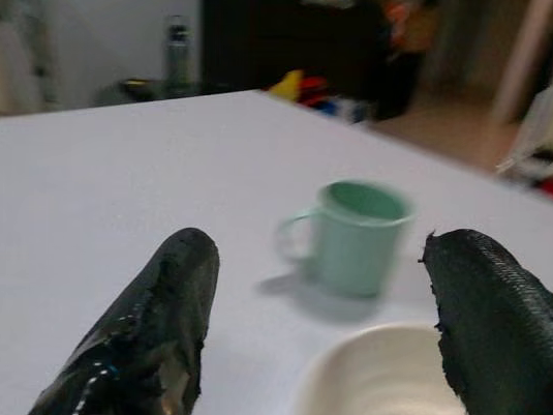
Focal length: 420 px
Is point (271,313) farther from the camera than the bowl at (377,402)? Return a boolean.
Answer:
True
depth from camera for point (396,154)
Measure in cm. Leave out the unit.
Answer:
71.4
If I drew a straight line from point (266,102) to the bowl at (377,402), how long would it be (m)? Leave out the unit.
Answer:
0.707
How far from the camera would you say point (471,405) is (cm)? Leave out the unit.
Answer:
7.8
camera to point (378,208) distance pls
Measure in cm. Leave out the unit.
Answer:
39.4
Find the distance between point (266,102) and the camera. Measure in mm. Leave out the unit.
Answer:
870
